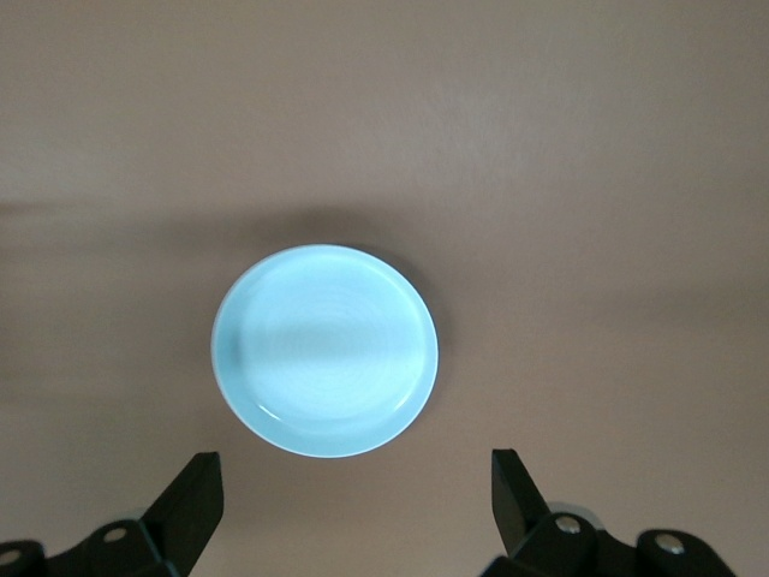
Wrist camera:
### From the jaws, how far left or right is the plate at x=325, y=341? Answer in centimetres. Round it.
Left 4 cm.

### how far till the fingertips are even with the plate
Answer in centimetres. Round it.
23 cm.

